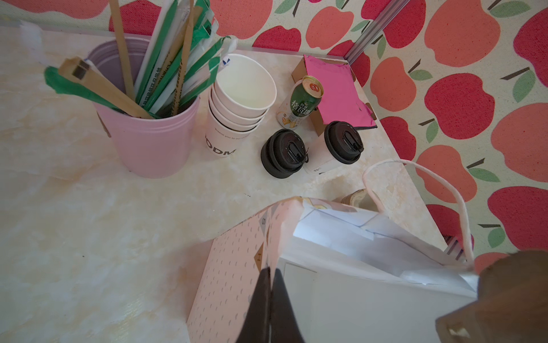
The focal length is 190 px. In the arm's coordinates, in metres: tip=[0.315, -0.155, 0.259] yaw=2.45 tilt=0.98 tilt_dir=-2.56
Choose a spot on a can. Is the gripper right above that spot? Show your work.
Can: pixel (301, 103)
Spot straight below the gripper: (237, 275)
Gap right in the picture ~ 0.149 m
Gap up in the picture ~ 0.297 m
Picture right, in the arm's axes = (cos(yaw), sin(yaw)) = (cos(2.45), sin(2.45)) = (-0.770, 0.638)
Picture up, in the arm's axes = (-sin(yaw), cos(yaw)) = (-0.638, -0.770)
Move = gap right * picture right + gap up * picture up = 0.149 * (-0.770, 0.638) + 0.297 * (-0.638, -0.770) = (-0.304, -0.134) m
New position = tip + move = (0.315, -0.155) + (-0.304, -0.134) = (0.011, -0.289) m
Length of the move = sqrt((-0.304)**2 + (-0.134)**2) = 0.332 m
Lined up (within 0.02 m)? 0.332 >= 0.02, so no
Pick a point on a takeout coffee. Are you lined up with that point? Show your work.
Takeout coffee: pixel (283, 153)
Spot straight below the gripper: (237, 275)
Gap right in the picture ~ 0.119 m
Gap up in the picture ~ 0.196 m
Picture right, in the arm's axes = (cos(yaw), sin(yaw)) = (cos(2.45), sin(2.45)) = (-0.770, 0.638)
Picture up, in the arm's axes = (-sin(yaw), cos(yaw)) = (-0.638, -0.770)
Move = gap right * picture right + gap up * picture up = 0.119 * (-0.770, 0.638) + 0.196 * (-0.638, -0.770) = (-0.217, -0.075) m
New position = tip + move = (0.315, -0.155) + (-0.217, -0.075) = (0.098, -0.230) m
Length of the move = sqrt((-0.217)**2 + (-0.075)**2) = 0.230 m
Lined up (within 0.02 m)? 0.230 >= 0.02, so no
